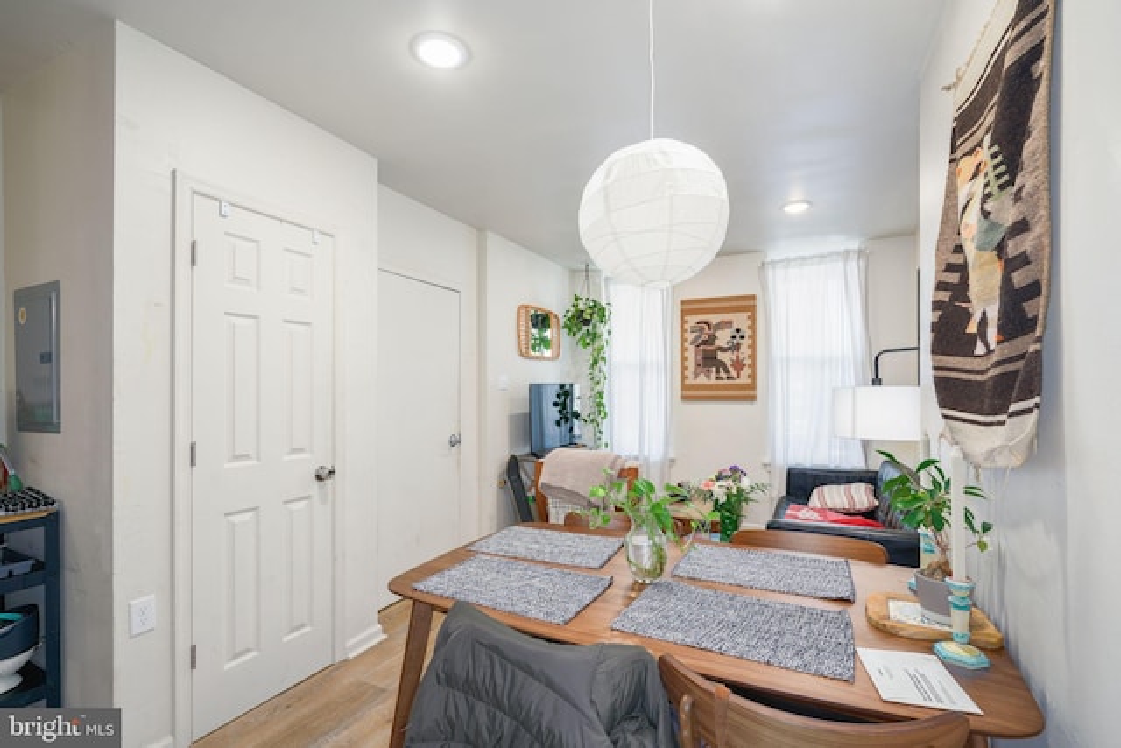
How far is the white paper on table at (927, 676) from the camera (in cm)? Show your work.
Edges: (856, 649), (982, 714)
Physical size ≈ 27.3 cm
Size in pixels = sqrt((982 - 856)^2 + (714 - 649)^2) = 142 px
Focal length ≈ 540 px
Depth = focal length * physical size / size in pixels = 540 * 27.3 / 142 = 103.8 cm
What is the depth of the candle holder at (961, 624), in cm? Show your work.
Edges: (947, 579), (969, 669)
Physical size ≈ 19.8 cm
Size in pixels = sqrt((969 - 947)^2 + (669 - 579)^2) = 93 px
Depth = focal length * physical size / size in pixels = 540 * 19.8 / 93 = 115.0 cm
